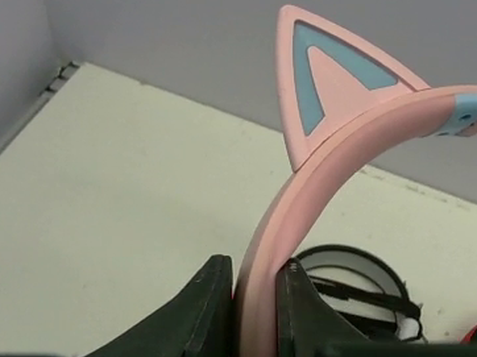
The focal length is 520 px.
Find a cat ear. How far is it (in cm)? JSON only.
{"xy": [332, 75], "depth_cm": 14.9}
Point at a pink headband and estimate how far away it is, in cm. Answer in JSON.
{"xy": [351, 102], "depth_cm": 14.7}
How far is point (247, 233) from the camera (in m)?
0.602
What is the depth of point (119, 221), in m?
0.582
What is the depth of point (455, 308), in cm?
58.9
